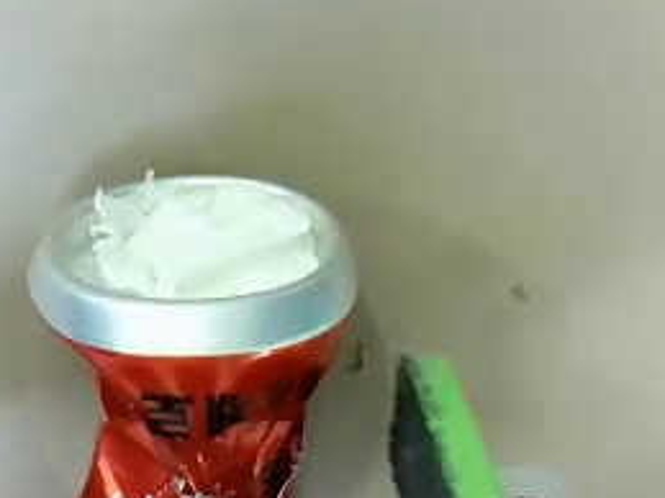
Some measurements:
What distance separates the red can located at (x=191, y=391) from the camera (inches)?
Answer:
I'd estimate 5.3 inches.
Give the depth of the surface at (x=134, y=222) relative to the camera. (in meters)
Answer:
0.135 meters.
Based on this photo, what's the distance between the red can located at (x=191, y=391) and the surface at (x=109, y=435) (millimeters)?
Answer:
21 millimeters or so.
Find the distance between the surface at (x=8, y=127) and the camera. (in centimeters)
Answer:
Its depth is about 15.5 centimeters.
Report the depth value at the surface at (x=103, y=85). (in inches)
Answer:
Maybe 6.1 inches.
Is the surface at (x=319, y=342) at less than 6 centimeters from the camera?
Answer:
no
